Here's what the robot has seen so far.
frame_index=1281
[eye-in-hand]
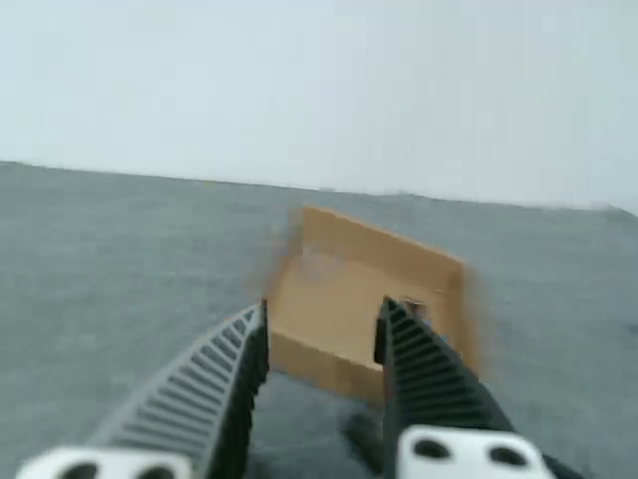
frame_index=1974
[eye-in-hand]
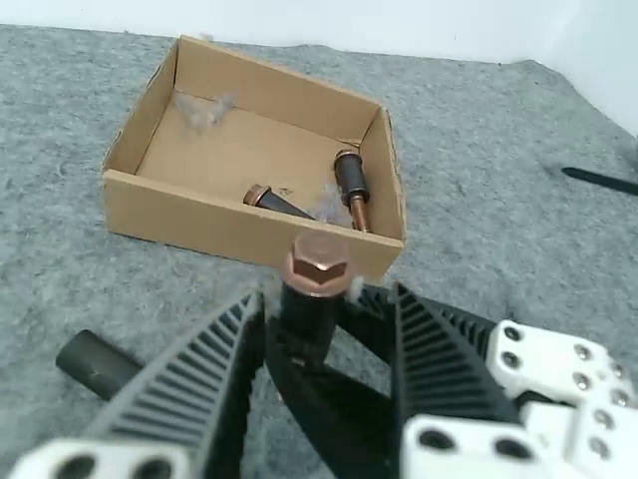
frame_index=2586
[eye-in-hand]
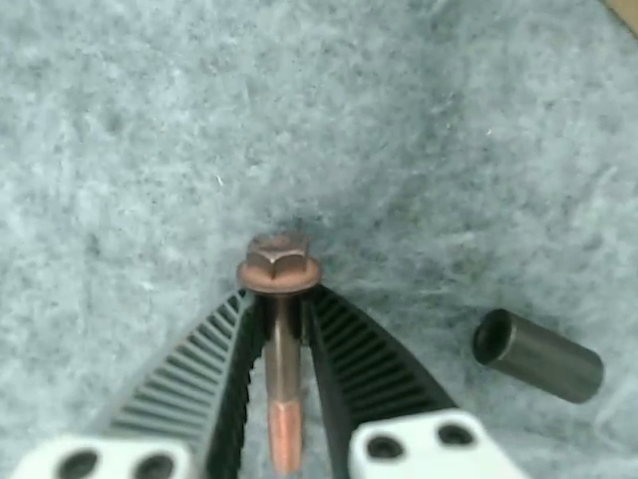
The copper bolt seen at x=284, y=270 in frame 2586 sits 11cm from the camera.
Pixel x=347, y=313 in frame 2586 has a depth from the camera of 11cm.
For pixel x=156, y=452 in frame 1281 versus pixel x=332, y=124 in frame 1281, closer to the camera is pixel x=156, y=452 in frame 1281.
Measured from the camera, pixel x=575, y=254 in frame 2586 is 14cm away.
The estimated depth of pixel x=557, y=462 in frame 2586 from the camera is 15cm.
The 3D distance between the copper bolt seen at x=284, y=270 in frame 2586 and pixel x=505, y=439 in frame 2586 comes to 10cm.
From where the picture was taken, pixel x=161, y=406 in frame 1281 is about 8cm away.
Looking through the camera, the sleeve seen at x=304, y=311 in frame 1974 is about 12cm away.
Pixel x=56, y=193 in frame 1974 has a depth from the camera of 22cm.
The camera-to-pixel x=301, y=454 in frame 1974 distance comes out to 18cm.
